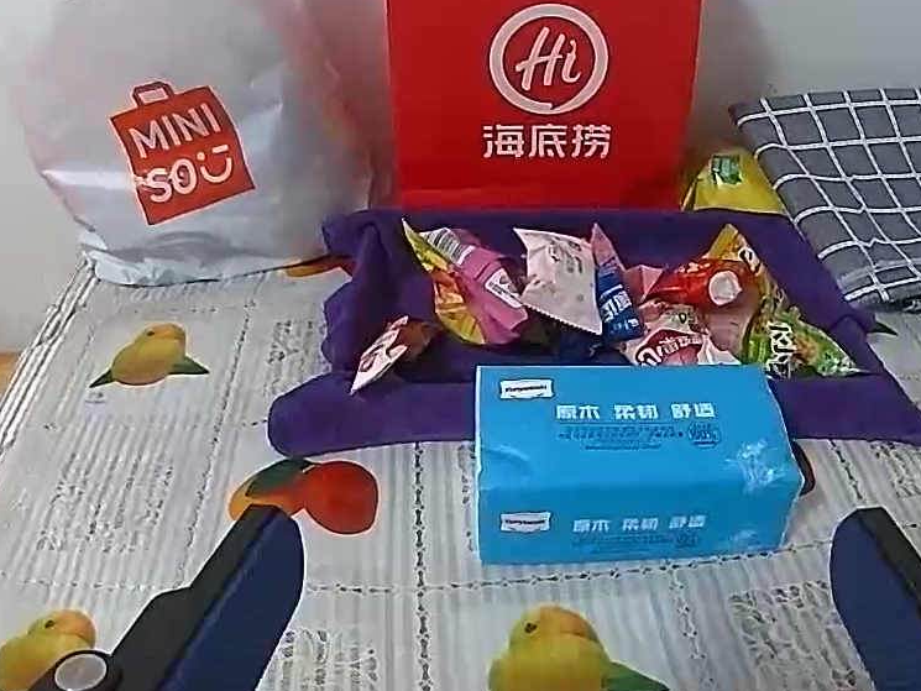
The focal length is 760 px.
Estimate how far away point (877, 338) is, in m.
0.517
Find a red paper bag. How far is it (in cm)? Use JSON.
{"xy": [544, 47], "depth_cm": 51.1}
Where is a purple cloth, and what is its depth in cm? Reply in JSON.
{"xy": [383, 418], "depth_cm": 40.5}
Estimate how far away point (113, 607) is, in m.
0.306
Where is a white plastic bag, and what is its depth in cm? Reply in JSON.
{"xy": [161, 97], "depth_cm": 44.6}
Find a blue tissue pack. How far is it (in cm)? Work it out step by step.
Position in the image: (631, 461)
Opposite edges: (477, 466), (798, 463)
Span in pixels = sqrt((798 - 477)^2 + (466 - 463)^2) = 321 px
Physical span ≈ 15.0 cm
Depth = focal length * physical span / span in pixels = 760 * 15.0 / 321 = 35.5 cm
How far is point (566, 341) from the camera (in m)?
0.474
